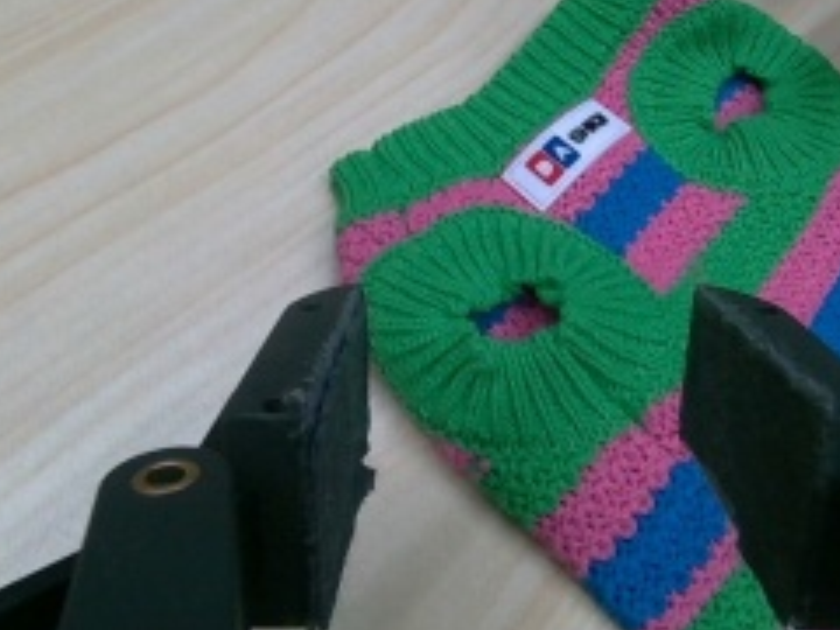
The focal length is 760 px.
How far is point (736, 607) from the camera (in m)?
0.143
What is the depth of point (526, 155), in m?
0.188
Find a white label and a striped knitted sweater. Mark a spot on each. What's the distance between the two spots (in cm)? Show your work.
White label: at (589, 131), depth ≈ 19.4 cm
Striped knitted sweater: at (666, 159), depth ≈ 19.5 cm
Offset across the image ≈ 2.1 cm
Depth offset = 19.5 − 19.4 = 0.1 cm
Total distance = √(offset across the image² + depth offset²) = √(2.1² + 0.1²) = 2.1 cm
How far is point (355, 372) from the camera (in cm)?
9.6
